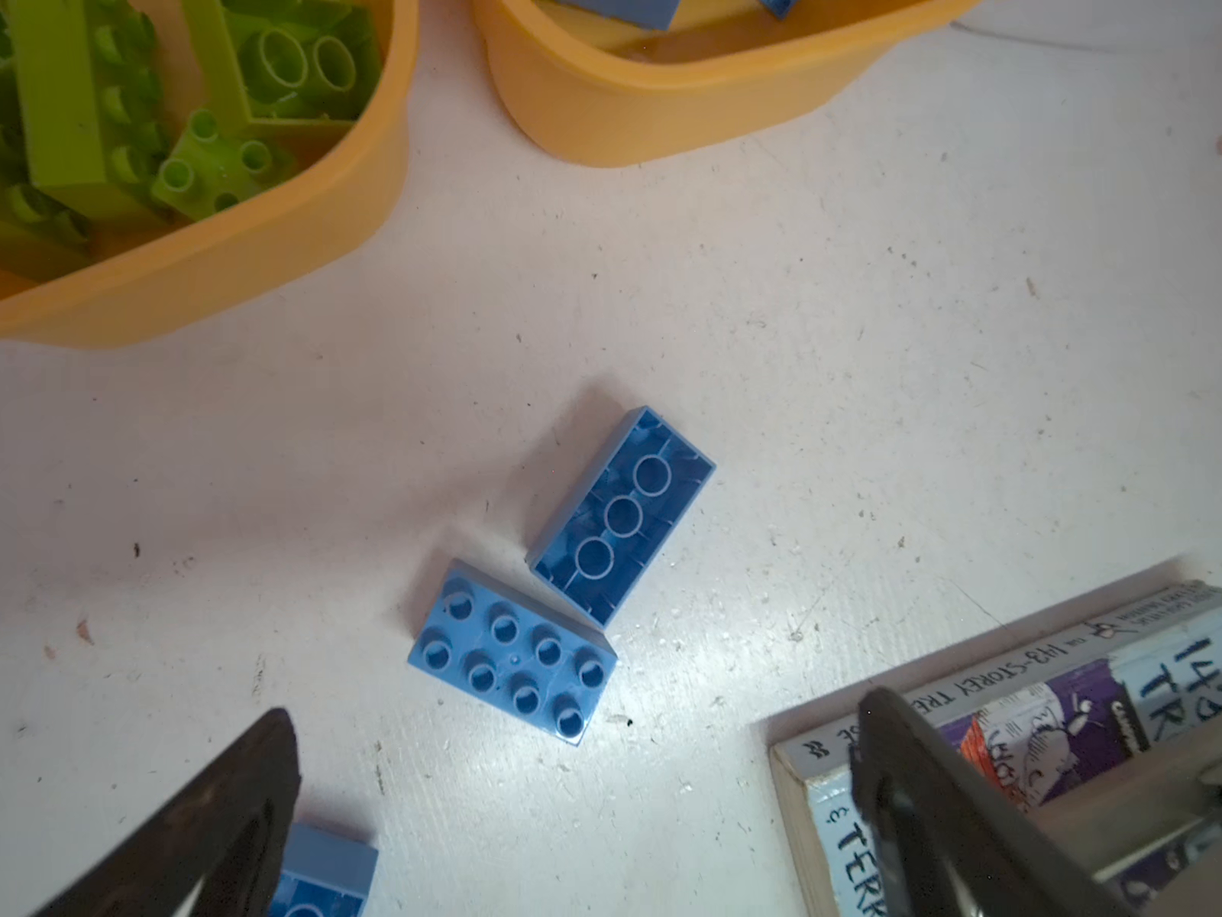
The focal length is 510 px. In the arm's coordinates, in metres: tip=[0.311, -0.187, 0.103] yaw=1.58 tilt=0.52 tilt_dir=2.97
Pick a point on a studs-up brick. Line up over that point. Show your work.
Studs-up brick: pixel (512, 674)
Going straight down, the gripper lands at: (507, 631)
Offset right in the image: about 0.002 m
Offset up in the image: about -0.014 m
Image right, in the arm's axes = (cos(yaw), sin(yaw)) = (cos(1.58), sin(1.58)) = (-0.009, 1.000)
Image up, in the arm's axes = (-sin(yaw), cos(yaw)) = (-1.000, -0.009)
Move = offset right * image right + offset up * image up = 0.002 * (-0.009, 1.000) + (-0.014) * (-1.000, -0.009) = (0.014, 0.002) m
Target = tip + move = (0.311, -0.187) + (0.014, 0.002) = (0.325, -0.185) m
Length of the move = sqrt(0.014^2 + 0.002^2) = 0.014 m
Lined up before moving (within 0.02 m)? 0.014 < 0.02, so yes
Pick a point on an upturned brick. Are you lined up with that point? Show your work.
Upturned brick: pixel (623, 517)
Going straight down, the gripper lands at: (507, 631)
Offset right in the image: about 0.039 m
Offset up in the image: about 0.034 m
Image right, in the arm's axes = (cos(yaw), sin(yaw)) = (cos(1.58), sin(1.58)) = (-0.009, 1.000)
Image up, in the arm's axes = (-sin(yaw), cos(yaw)) = (-1.000, -0.009)
Move = offset right * image right + offset up * image up = 0.039 * (-0.009, 1.000) + 0.034 * (-1.000, -0.009) = (-0.034, 0.039) m
Target = tip + move = (0.311, -0.187) + (-0.034, 0.039) = (0.277, -0.148) m
Length of the move = sqrt((-0.034)^2 + 0.039^2) = 0.052 m
Lined up (within 0.02 m)? 0.052 >= 0.02, so no
